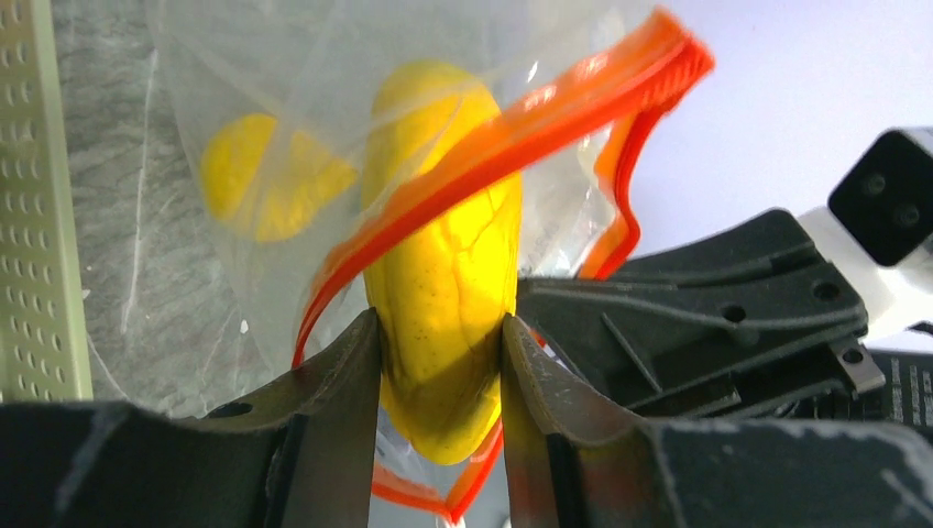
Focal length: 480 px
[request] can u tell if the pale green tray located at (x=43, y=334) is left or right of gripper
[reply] left
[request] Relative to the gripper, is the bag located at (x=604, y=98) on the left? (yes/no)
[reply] no
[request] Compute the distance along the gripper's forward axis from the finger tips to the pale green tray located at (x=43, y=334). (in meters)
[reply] around 0.026 m
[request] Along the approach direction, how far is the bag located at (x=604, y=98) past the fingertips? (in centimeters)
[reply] around 2.3 cm
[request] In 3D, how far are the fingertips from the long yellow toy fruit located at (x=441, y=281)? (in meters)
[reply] around 0.030 m
